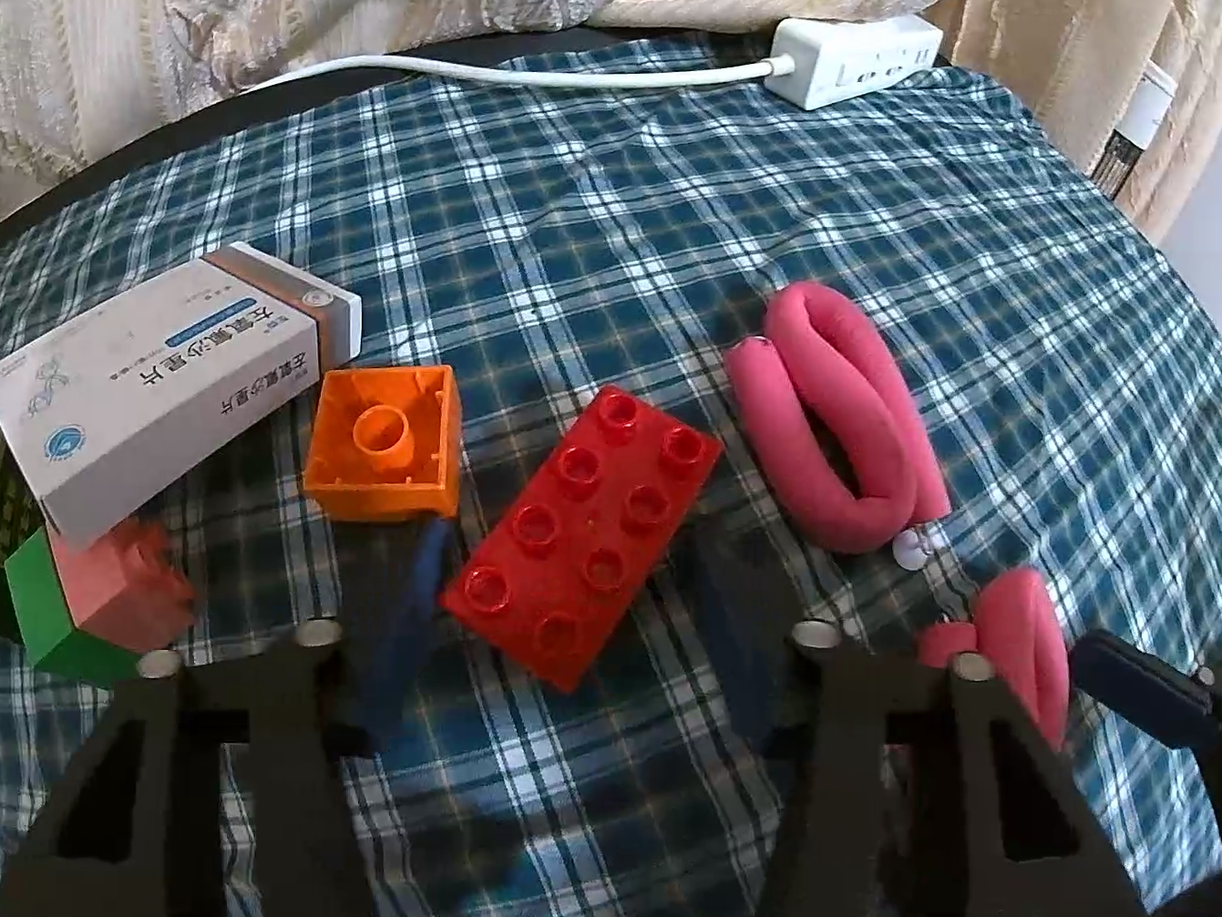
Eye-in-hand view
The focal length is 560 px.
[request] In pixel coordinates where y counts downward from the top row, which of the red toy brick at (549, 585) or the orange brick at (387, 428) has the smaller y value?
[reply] the orange brick
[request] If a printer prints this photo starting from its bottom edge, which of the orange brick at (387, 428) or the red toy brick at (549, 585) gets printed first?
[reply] the red toy brick
